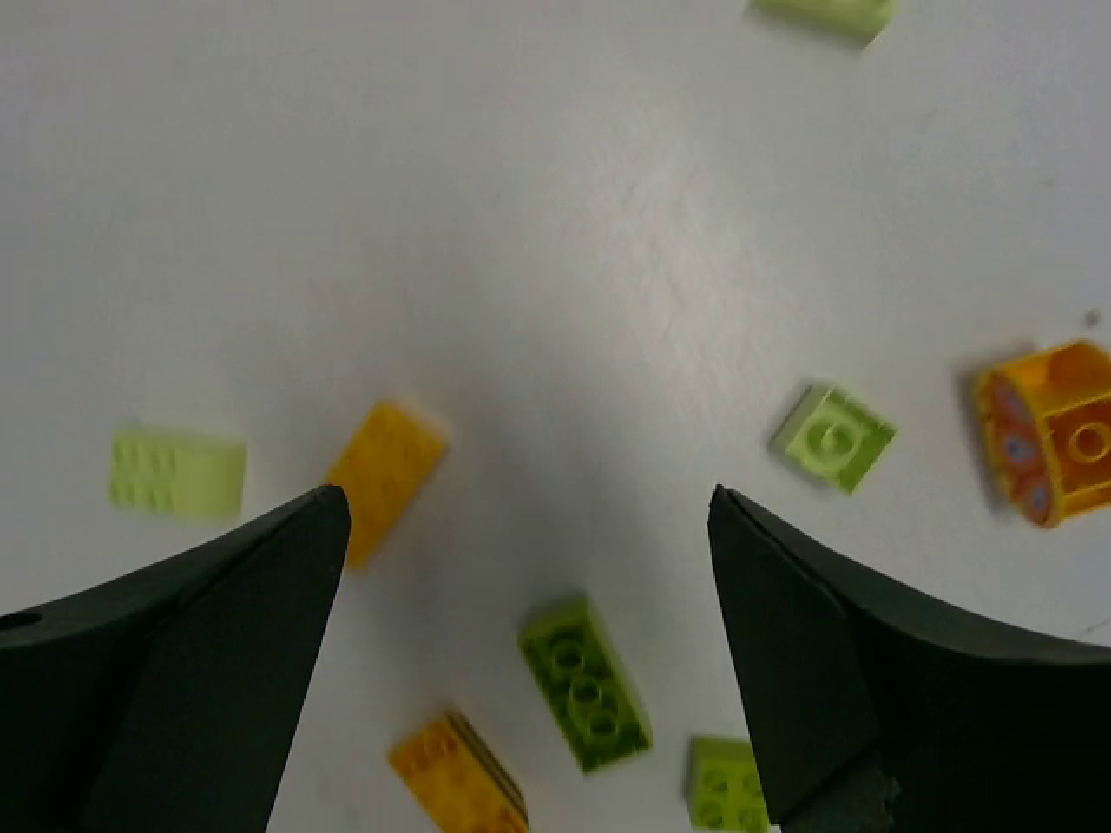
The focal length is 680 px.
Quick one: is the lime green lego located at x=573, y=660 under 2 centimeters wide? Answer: no
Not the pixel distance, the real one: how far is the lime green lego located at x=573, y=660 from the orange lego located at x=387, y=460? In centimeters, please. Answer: approx 10.9 centimeters
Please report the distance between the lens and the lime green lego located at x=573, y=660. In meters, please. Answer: Looks like 0.273 meters.
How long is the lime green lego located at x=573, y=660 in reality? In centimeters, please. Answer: 6.5 centimeters end to end.
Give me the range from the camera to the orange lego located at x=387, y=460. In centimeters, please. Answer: Roughly 26.8 centimeters from the viewpoint.
